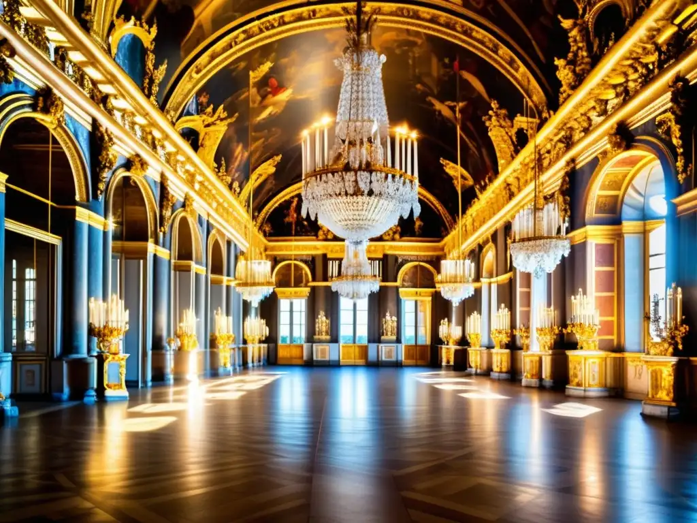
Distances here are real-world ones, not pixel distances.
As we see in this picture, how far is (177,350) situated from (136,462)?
12.6m

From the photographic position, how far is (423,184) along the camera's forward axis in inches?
1210

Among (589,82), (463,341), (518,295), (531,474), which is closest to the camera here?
(531,474)

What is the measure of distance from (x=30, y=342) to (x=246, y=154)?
12863 mm

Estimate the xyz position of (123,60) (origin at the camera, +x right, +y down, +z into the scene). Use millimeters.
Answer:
(-4565, -4081, 13773)

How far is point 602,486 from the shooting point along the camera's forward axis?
17.9 ft

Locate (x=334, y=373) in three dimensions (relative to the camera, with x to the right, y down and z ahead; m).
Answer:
(-0.50, 4.00, 24.25)

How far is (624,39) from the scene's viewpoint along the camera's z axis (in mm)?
11078

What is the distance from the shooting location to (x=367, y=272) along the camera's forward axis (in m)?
25.1

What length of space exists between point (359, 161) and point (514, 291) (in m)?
11.0

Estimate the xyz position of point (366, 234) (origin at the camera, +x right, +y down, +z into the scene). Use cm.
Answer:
(31, -46, 1162)

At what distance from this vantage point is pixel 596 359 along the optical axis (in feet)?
44.7

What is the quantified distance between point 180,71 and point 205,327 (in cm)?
843

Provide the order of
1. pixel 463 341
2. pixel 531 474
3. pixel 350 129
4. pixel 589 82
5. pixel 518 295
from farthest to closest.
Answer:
pixel 463 341 > pixel 518 295 > pixel 589 82 > pixel 350 129 > pixel 531 474

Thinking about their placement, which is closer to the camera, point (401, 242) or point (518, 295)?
point (518, 295)

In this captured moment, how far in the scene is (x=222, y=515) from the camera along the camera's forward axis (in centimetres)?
456

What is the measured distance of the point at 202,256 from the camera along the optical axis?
68.7 feet

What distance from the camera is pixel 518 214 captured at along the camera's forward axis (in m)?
12.8

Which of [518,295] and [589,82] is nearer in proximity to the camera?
[589,82]

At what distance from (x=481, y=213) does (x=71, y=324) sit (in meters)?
16.4

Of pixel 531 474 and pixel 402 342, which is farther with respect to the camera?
pixel 402 342

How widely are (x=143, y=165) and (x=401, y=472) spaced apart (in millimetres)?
10832

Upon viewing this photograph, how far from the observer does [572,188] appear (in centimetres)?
1510
